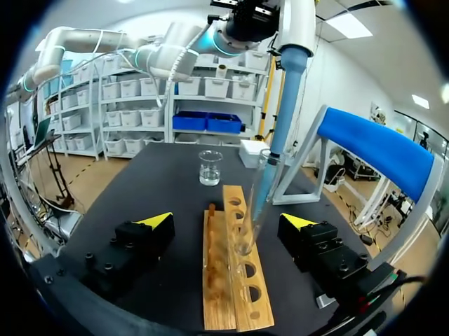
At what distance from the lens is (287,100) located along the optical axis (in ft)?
0.29

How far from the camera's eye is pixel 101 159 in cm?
181.4

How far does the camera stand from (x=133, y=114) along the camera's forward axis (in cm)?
157.8

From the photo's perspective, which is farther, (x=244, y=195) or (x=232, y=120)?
(x=232, y=120)

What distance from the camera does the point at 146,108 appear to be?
1.66m

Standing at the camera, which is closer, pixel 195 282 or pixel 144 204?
pixel 195 282

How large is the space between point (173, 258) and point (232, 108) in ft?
7.43

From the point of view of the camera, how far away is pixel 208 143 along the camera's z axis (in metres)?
2.02

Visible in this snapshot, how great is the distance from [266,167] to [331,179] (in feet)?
5.40

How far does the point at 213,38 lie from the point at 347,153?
330.2cm

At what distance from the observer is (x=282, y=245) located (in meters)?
0.25

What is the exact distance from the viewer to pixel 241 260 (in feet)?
0.46

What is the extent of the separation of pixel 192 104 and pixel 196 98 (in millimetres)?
564

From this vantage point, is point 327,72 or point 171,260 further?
point 327,72

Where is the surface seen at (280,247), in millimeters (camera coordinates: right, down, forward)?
(104, 165, 244)

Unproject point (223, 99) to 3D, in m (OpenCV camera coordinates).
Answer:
(-0.049, -0.758, 1.621)

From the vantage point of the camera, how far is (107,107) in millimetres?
1850
